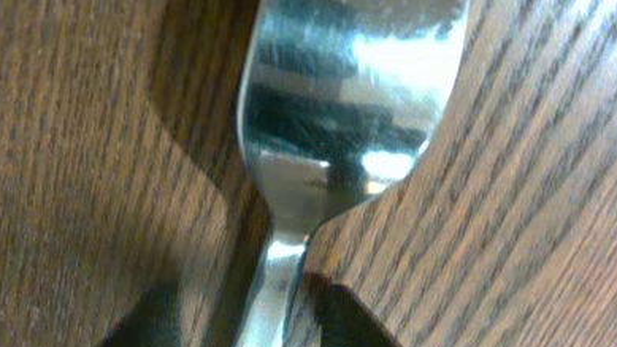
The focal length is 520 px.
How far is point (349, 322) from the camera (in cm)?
7.5
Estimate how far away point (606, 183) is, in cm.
9.0
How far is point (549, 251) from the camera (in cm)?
9.4
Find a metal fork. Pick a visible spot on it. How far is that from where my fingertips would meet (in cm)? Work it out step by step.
Where the fingertips would meet: at (246, 307), depth ≈ 9.5 cm
Metal fork: at (352, 62), depth ≈ 6.5 cm
Forward = object depth - fingertip depth = 6.5 - 9.5 = -3.0 cm
Right of the fingertips ≈ 1.3 cm
Down from the fingertips ≈ -4.2 cm
Total distance = √(forward² + right² + down²) = √((-3.0)² + 1.3² + (-4.2)²) = 5.3 cm
